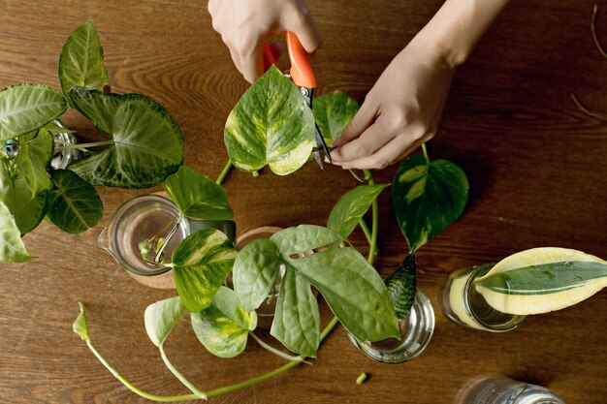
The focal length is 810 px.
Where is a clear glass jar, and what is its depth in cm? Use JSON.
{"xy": [408, 335], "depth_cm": 101.3}
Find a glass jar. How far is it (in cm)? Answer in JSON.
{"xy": [473, 303], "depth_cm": 97.7}
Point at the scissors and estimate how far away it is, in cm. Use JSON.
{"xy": [302, 82], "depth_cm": 86.9}
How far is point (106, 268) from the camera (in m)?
1.00
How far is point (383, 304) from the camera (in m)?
0.76
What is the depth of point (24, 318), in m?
1.00
